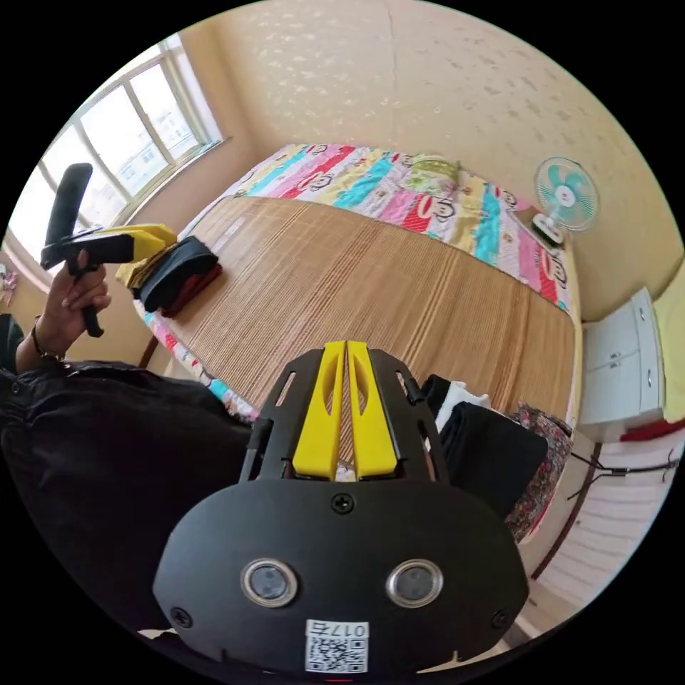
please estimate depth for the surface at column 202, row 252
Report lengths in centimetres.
55.8
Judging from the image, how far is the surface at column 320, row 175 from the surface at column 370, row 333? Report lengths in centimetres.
93.3
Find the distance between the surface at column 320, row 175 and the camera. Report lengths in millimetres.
796
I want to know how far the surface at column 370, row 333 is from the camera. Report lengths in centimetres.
51.5
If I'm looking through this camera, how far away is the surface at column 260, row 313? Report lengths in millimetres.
572
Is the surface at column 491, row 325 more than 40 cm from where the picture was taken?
Yes
